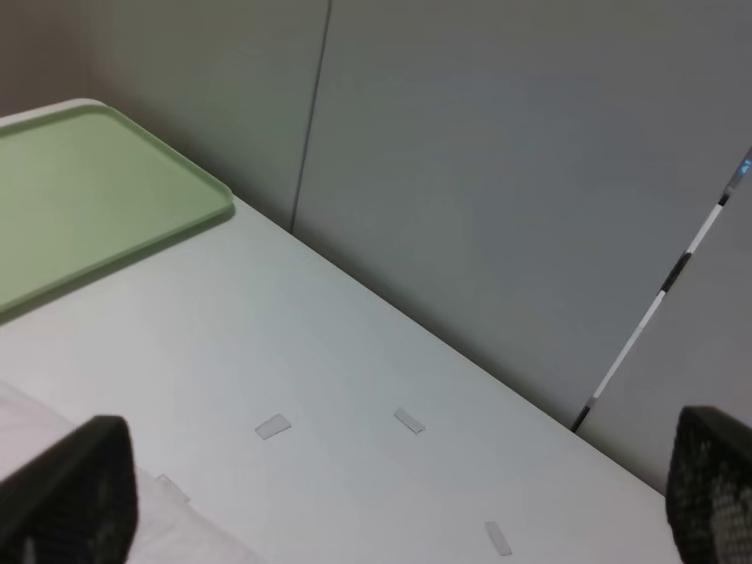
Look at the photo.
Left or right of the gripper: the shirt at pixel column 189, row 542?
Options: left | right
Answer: left
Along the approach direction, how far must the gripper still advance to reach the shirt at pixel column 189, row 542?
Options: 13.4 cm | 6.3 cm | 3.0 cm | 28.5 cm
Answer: 28.5 cm
